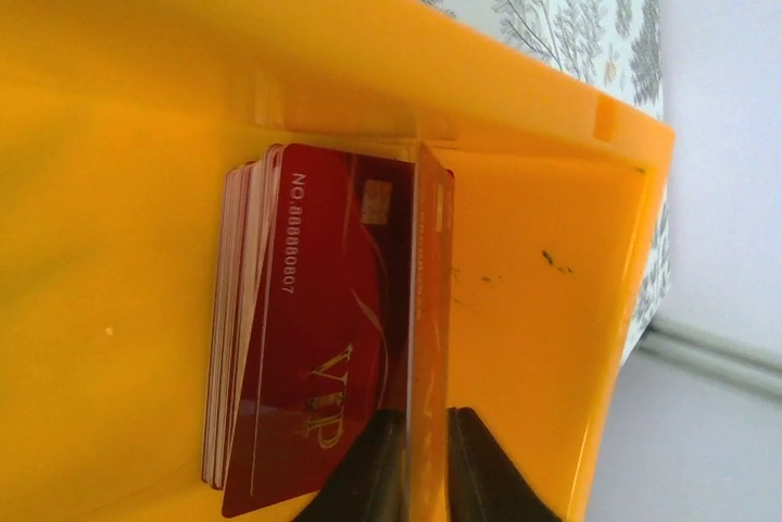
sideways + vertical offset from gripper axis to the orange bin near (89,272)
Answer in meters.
Left: 0.072 m, up: 0.028 m
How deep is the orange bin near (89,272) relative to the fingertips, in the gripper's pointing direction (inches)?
0.5 in
